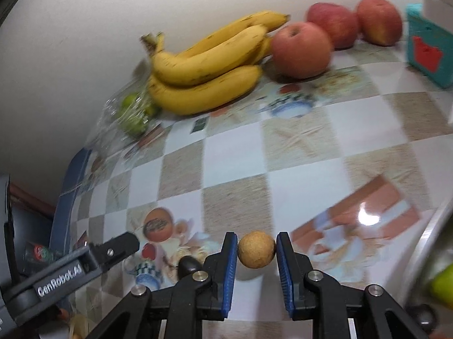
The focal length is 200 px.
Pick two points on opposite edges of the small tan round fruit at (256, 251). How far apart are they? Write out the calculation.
Actual span ≈ 2.5 cm
Opposite edges: (256, 230), (256, 268)
Span in the image = 268 − 230 = 38 px
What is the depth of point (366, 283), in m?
0.115
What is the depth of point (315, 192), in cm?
15.5
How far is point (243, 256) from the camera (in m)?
0.122
